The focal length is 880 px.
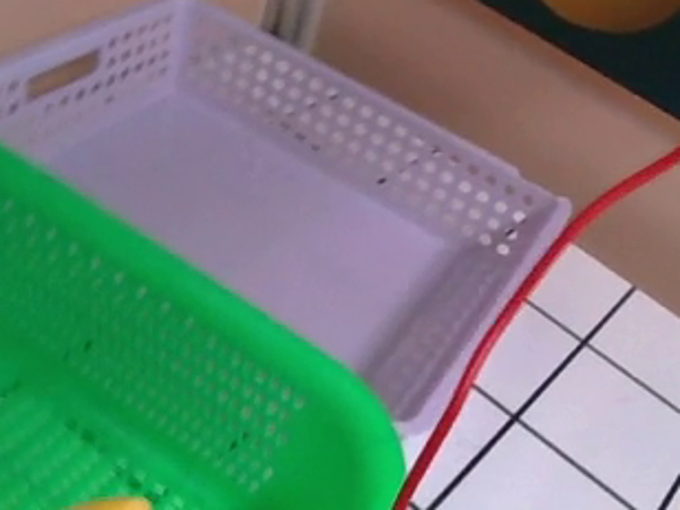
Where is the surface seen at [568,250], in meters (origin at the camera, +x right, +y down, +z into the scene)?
(0.182, -0.004, 0.683)

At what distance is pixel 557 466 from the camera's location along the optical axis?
0.518 metres

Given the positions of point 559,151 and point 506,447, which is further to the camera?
point 559,151

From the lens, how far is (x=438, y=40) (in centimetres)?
76.6

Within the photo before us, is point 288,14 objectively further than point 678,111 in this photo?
Yes

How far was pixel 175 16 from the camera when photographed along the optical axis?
0.658 metres

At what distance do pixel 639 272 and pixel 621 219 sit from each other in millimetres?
48

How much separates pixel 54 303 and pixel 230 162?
226 mm

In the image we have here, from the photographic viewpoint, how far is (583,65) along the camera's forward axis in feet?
2.258

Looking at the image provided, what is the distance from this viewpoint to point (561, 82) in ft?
2.315

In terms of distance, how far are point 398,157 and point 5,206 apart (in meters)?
0.284

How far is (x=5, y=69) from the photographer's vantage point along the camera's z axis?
0.538m

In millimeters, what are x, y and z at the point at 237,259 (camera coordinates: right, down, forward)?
(-66, 2, 581)

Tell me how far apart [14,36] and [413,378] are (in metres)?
0.380

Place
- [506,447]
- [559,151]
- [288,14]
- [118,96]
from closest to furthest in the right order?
[506,447]
[118,96]
[559,151]
[288,14]

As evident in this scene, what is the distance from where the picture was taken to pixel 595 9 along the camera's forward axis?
0.666m

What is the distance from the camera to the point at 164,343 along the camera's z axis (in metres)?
0.432

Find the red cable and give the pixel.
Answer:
(588, 215)
